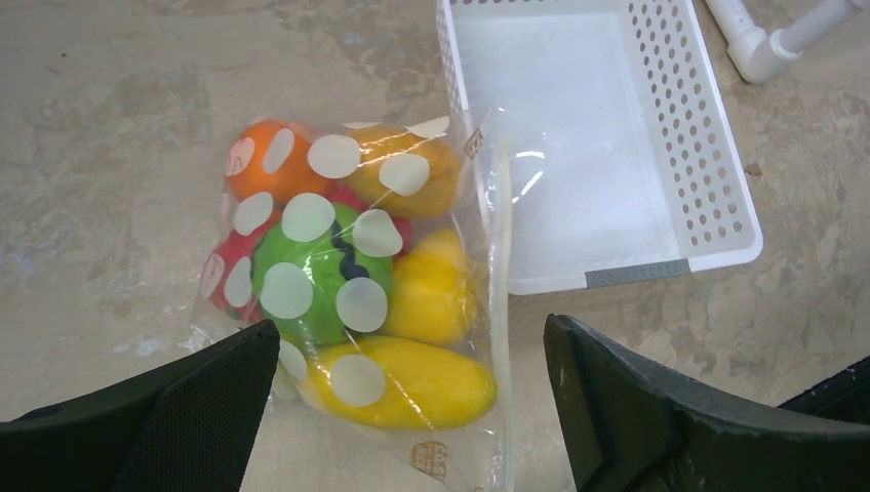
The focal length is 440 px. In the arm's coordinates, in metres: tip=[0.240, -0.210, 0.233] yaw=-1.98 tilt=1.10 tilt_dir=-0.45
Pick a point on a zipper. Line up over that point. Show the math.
Zipper: at (503, 257)
Where the gripper would land: (408, 340)
Offset right in the picture ≈ 0.053 m
Offset up in the picture ≈ 0.048 m
Picture right, in the arm's axes = (cos(yaw), sin(yaw)) = (cos(-1.98), sin(-1.98)) = (-0.398, -0.917)
Picture up, in the arm's axes = (-sin(yaw), cos(yaw)) = (0.917, -0.398)
Move = offset right × picture right + offset up × picture up = 0.053 × (-0.398, -0.917) + 0.048 × (0.917, -0.398) = (0.023, -0.068) m
Target = tip + move = (0.240, -0.210) + (0.023, -0.068) = (0.263, -0.278) m
Length of the move = √(0.023² + (-0.068)²) = 0.072 m
Already lined up (within 0.02 m)? 0.072 ≥ 0.02, so no
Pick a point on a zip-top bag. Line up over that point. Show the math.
Zip-top bag: at (452, 205)
Where the gripper would land: (408, 340)
Offset right in the picture ≈ 0.027 m
Offset up in the picture ≈ 0.087 m
Picture right, in the arm's axes = (cos(yaw), sin(yaw)) = (cos(-1.98), sin(-1.98)) = (-0.398, -0.917)
Picture up, in the arm's axes = (-sin(yaw), cos(yaw)) = (0.917, -0.398)
Move = offset right × picture right + offset up × picture up = 0.027 × (-0.398, -0.917) + 0.087 × (0.917, -0.398) = (0.069, -0.059) m
Target = tip + move = (0.240, -0.210) + (0.069, -0.059) = (0.309, -0.269) m
Length of the move = √(0.069² + (-0.059)²) = 0.091 m
Already lined up (within 0.02 m)? 0.091 ≥ 0.02, so no
